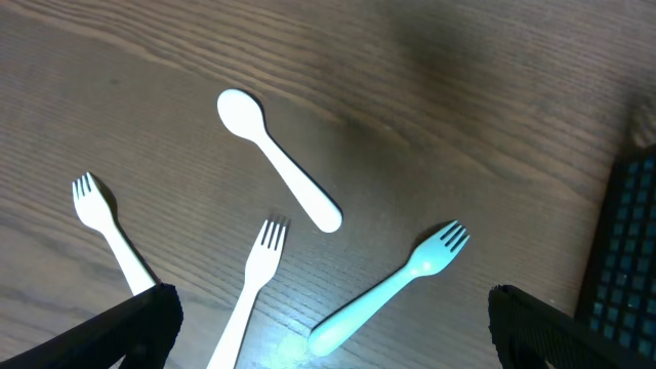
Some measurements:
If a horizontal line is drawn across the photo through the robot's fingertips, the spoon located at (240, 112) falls above it.
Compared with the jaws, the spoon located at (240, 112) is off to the left.
